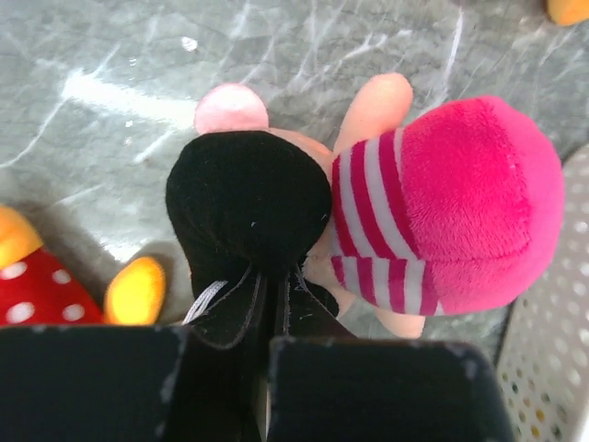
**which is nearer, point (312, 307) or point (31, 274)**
point (312, 307)

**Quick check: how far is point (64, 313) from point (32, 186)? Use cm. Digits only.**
7.1

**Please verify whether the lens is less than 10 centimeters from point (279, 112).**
No

